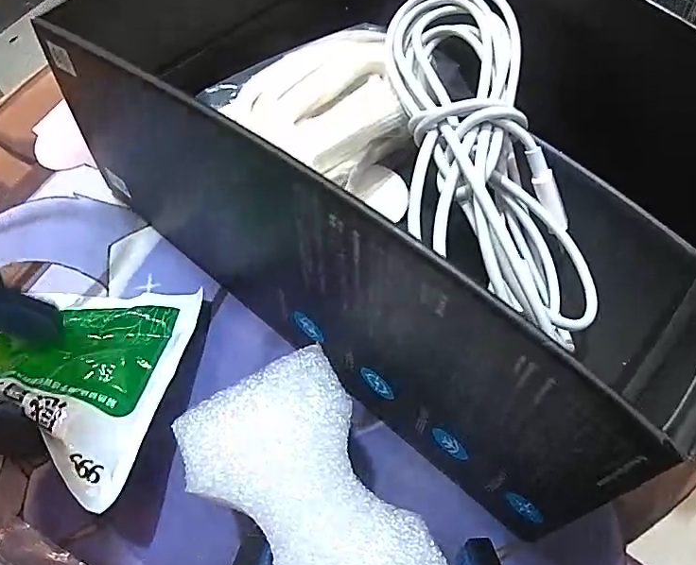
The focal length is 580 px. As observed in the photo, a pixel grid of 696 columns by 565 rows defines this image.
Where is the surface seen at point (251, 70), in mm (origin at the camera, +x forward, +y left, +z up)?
(195, 34, 76)

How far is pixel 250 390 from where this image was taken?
12.1 centimetres

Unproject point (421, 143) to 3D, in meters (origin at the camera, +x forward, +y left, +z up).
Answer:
(0.161, -0.020, 0.040)

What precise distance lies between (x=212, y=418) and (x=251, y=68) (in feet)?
0.429

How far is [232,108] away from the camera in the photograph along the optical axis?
176mm

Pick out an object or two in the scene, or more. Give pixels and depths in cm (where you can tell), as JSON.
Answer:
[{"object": "coiled white cable", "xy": [481, 157]}, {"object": "white foam block", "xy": [328, 505], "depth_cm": 10.6}]

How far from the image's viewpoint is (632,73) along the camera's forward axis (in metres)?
0.152

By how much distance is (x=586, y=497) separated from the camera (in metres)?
0.089

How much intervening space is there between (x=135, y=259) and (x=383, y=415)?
3.73 inches

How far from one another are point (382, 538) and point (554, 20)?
155 mm

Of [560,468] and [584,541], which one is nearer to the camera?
[560,468]

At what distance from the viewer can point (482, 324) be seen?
0.268ft

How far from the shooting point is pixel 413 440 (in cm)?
14.0

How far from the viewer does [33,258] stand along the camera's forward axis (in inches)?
7.21

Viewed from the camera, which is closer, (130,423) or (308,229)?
(308,229)

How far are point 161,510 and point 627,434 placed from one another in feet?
0.384

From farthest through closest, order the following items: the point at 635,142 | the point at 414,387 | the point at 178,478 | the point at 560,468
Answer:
the point at 635,142, the point at 178,478, the point at 414,387, the point at 560,468

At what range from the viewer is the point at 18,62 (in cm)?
30.6
